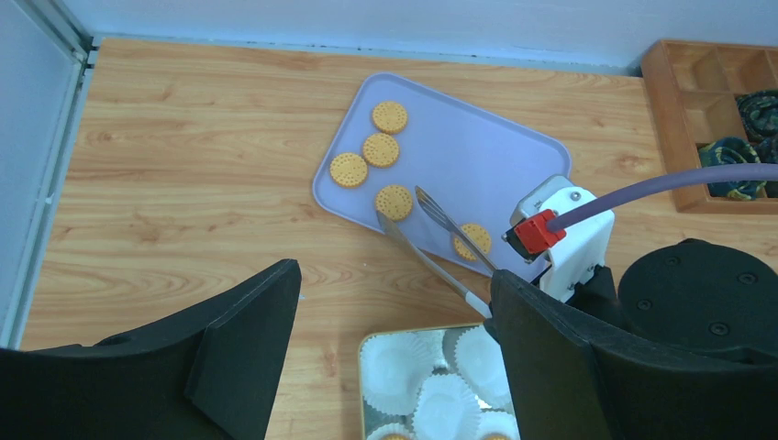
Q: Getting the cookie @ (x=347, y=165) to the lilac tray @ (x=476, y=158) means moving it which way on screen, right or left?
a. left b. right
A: b. right
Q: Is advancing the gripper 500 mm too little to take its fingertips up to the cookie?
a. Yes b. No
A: b. No
